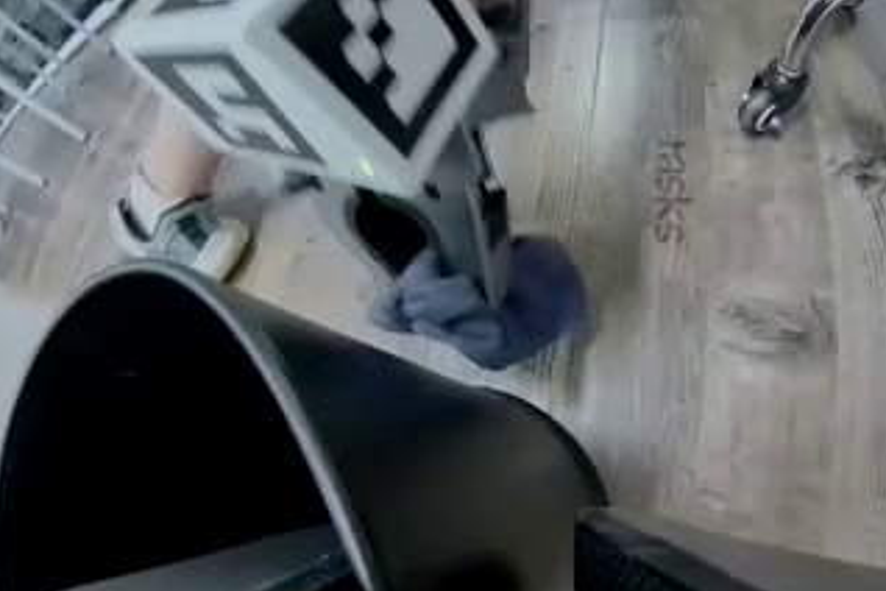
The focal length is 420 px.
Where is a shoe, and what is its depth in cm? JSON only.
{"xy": [193, 238], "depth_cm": 40.7}
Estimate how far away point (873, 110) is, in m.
0.291
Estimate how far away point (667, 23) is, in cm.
38.8
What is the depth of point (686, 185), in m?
0.323
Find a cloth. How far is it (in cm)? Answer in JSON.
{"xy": [430, 302], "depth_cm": 18.9}
